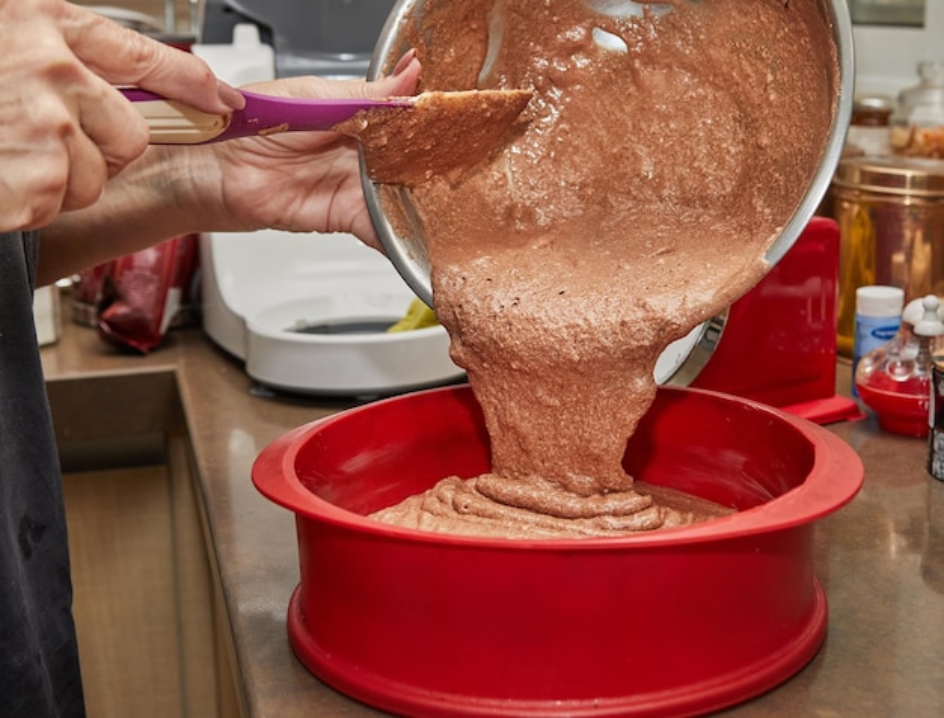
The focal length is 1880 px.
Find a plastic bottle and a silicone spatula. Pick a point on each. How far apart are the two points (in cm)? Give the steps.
Plastic bottle: pixel (875, 320), depth ~ 126.9 cm
Silicone spatula: pixel (248, 118), depth ~ 88.2 cm
Difference across the image ~ 38.7 cm
Depth difference = 126.9 - 88.2 = 38.7 cm
Distance = sqrt(difference across the image**2 + depth difference**2) = sqrt(38.7**2 + 38.7**2) = 54.7 cm
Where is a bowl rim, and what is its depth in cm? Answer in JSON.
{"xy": [768, 516], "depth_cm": 85.4}
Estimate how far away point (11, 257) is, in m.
0.97
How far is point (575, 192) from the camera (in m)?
1.02
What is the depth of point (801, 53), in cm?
94.7
